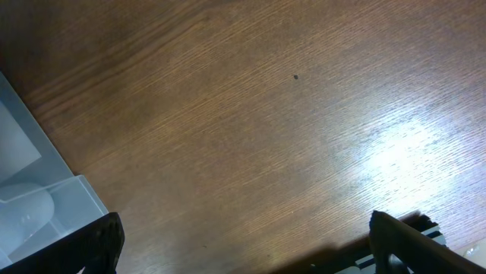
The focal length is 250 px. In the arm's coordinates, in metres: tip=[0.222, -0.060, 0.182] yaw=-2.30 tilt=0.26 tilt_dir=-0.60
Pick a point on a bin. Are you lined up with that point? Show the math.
Bin: pixel (38, 191)
Where the gripper would land: (247, 137)
Error right in the image: about -0.254 m
Error up in the image: about -0.069 m
Image right, in the arm's axes = (cos(yaw), sin(yaw)) = (cos(-2.30), sin(-2.30)) = (-0.666, -0.746)
Image up, in the arm's axes = (-sin(yaw), cos(yaw)) = (0.746, -0.666)
Move = error right * image right + error up * image up = -0.254 * (-0.666, -0.746) + (-0.069) * (0.746, -0.666) = (0.118, 0.235) m
New position = tip + move = (0.222, -0.060) + (0.118, 0.235) = (0.340, 0.175) m
Length of the move = sqrt(0.118^2 + 0.235^2) = 0.263 m
Lined up (within 0.02 m)? 0.263 >= 0.02, so no
